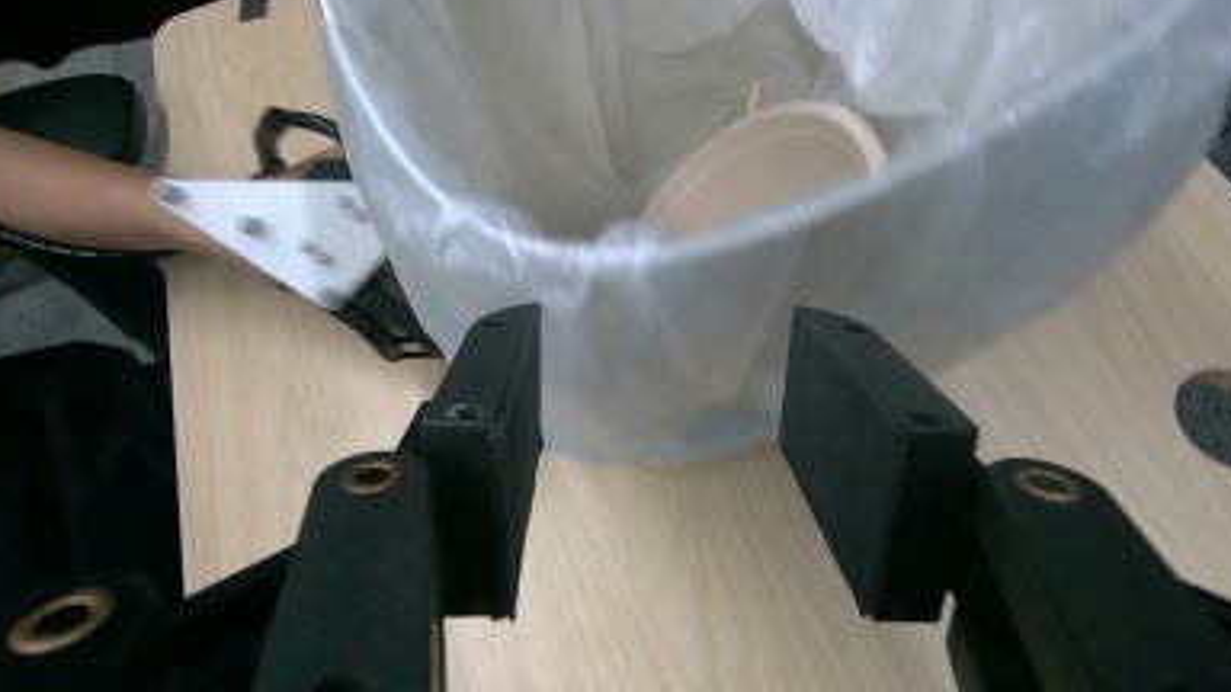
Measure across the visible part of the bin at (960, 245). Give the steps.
Physical size ~ 18.1 cm
Edge pixels: (363, 193), (1171, 193)
Size in the image = 1171 - 363 = 808 px
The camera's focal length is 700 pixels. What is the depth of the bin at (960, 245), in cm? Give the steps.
Depth = focal length * physical size / size in the image = 700 * 18.1 / 808 = 15.7 cm
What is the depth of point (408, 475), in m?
0.068
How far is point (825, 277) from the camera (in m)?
0.145
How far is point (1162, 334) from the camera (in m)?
0.346
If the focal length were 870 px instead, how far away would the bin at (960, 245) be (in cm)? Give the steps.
Depth = focal length * physical size / size in the image = 870 * 18.1 / 808 = 19.5 cm
